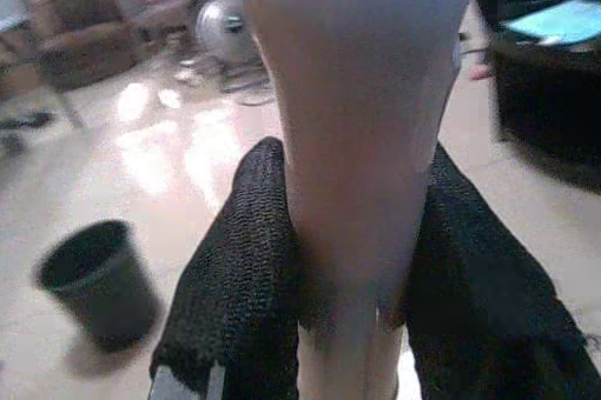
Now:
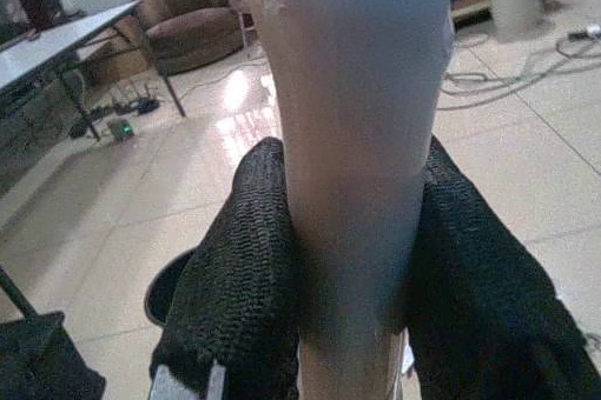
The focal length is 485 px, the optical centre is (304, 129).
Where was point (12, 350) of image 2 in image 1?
out of view
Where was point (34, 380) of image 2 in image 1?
out of view
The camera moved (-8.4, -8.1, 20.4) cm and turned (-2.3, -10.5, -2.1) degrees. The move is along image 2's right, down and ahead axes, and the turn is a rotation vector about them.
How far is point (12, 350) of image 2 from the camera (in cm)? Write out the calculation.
Match in image 1: out of view, so can't triangulate
Estimated depth ≈ 93.7 cm
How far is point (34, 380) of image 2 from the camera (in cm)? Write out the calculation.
Match in image 1: out of view, so can't triangulate
Estimated depth ≈ 90.7 cm
